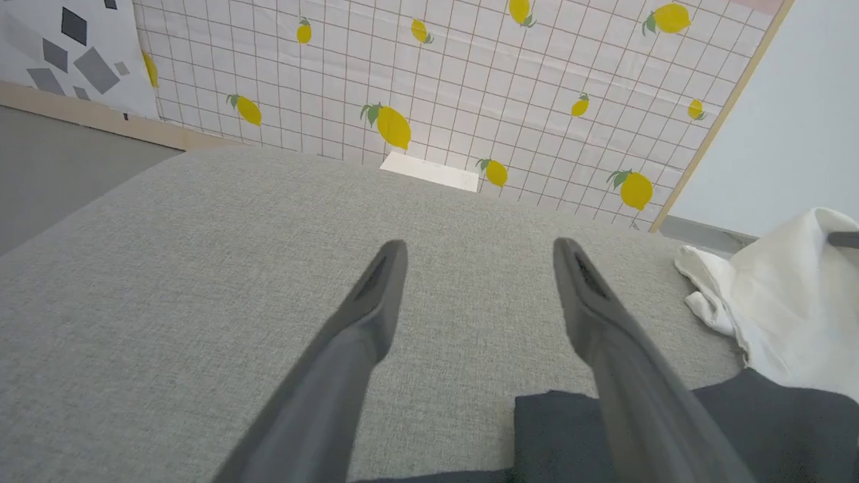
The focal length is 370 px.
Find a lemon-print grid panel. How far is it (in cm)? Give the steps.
Pixel: (437, 58)
Edges: (156, 99), (736, 99)
Span in the image = 736 - 156 = 580 px
Real span: about 132.7 cm
Depth = focal length * real span / span in the image = 370 * 132.7 / 580 = 84.7 cm
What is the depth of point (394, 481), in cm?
15.3
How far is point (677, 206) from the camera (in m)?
1.111
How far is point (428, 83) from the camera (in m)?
0.806
